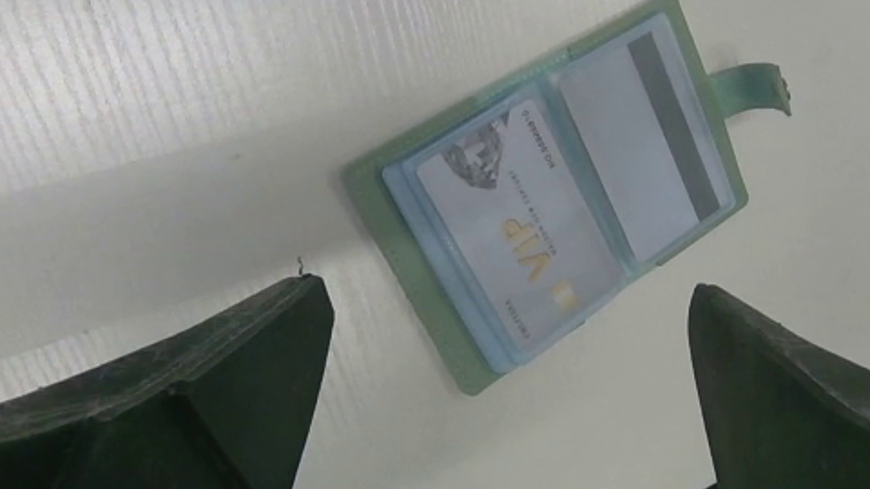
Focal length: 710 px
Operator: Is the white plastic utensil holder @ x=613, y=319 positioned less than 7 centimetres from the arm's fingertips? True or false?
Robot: Not in the image.
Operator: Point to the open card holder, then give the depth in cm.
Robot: x=550, y=180, 28.1 centimetres
